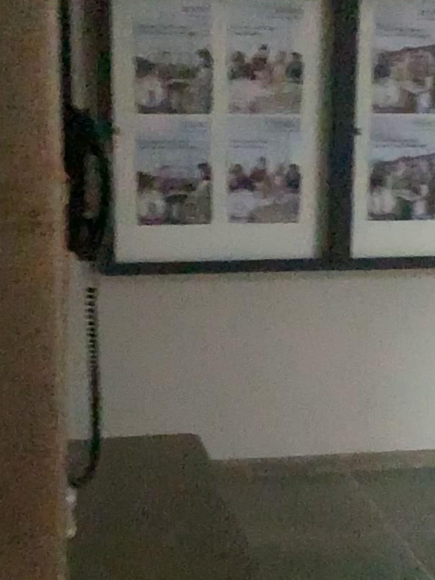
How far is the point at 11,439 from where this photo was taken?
1.11m

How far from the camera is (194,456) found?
3.76m

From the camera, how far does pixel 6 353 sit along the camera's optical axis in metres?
1.08

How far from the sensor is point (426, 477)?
4.75 m

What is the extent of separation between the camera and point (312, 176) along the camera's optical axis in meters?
4.59

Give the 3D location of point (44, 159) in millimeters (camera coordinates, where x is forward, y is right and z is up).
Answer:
(1082, -163, 122)

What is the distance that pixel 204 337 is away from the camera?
15.3ft

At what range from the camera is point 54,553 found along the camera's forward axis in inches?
45.2

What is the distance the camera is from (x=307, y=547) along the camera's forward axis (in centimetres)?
403

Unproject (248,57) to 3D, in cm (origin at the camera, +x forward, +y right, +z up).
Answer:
(446, 12, 90)

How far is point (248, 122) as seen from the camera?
4509 mm

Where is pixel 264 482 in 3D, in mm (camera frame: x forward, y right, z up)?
(4673, 192, -789)
